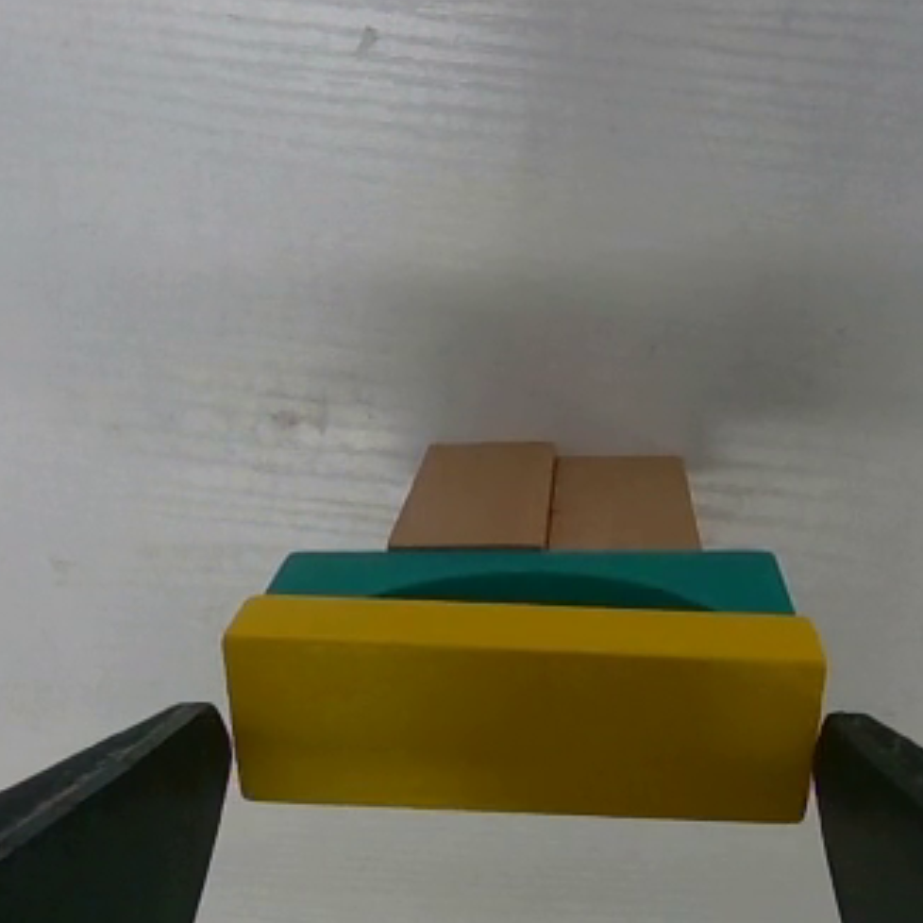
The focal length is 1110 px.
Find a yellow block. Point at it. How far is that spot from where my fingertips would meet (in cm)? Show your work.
Where the fingertips would meet: pixel (520, 733), depth ≈ 14.9 cm
Yellow block: pixel (366, 700), depth ≈ 13.8 cm
Forward = object depth − fingertip depth = 13.8 − 14.9 = -1.1 cm
Right of the fingertips ≈ -1.9 cm
Down from the fingertips ≈ -0.5 cm
Total distance = √(forward² + right² + down²) = √((-1.1)² + (-1.9)² + (-0.5)²) = 2.3 cm
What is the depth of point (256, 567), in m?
0.228
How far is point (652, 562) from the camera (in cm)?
16.4
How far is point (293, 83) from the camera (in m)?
0.187
